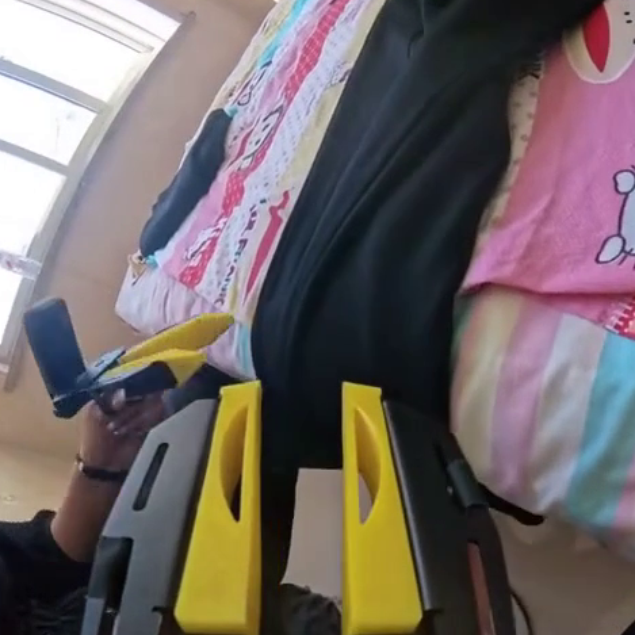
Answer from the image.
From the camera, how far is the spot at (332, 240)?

32.9 cm.

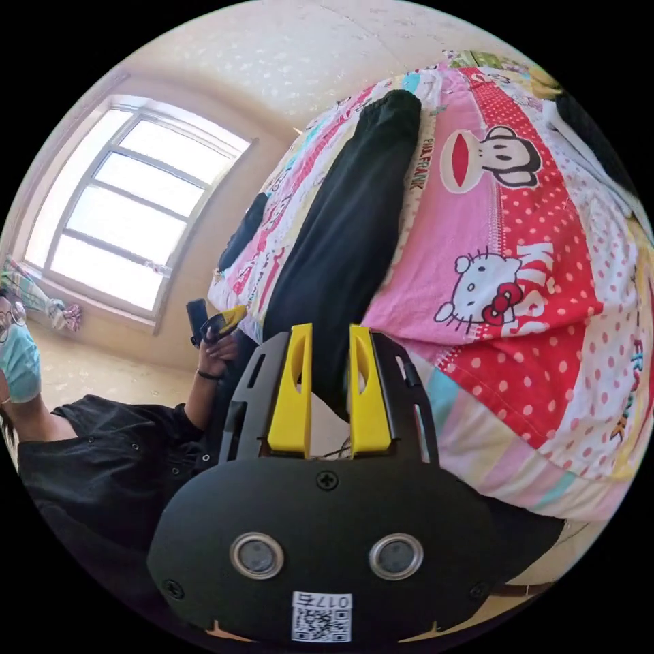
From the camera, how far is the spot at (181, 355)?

134.3 cm.

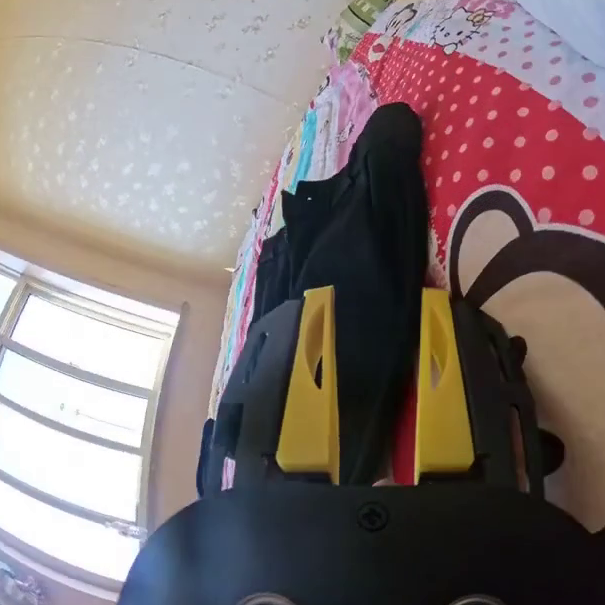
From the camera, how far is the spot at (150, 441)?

140.1 cm.

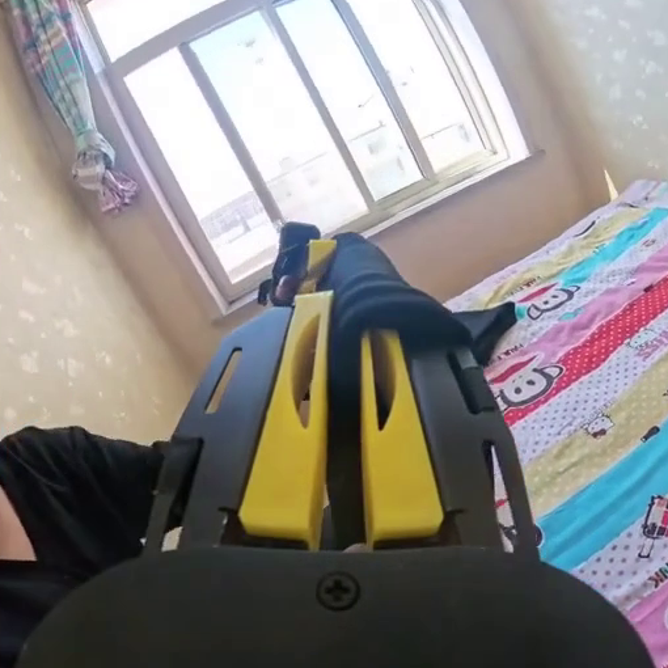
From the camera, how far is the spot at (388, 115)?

166.6 cm.

